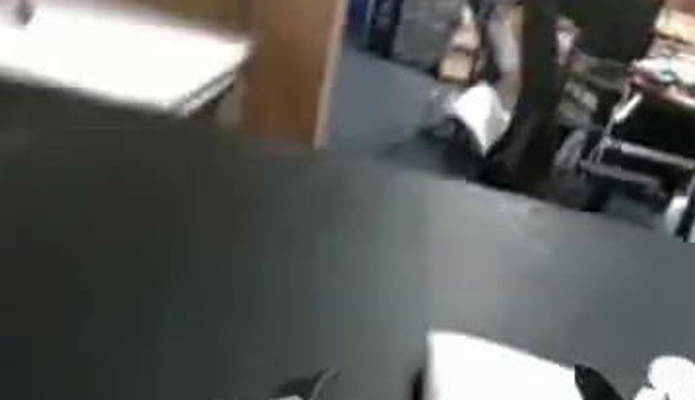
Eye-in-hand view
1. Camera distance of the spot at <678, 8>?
approx. 6167 mm
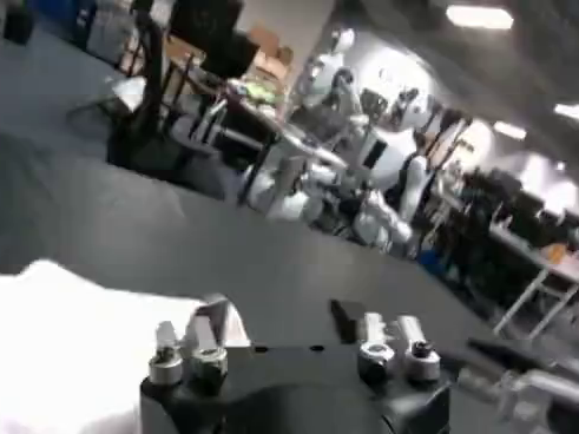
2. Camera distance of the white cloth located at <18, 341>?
approx. 241 mm
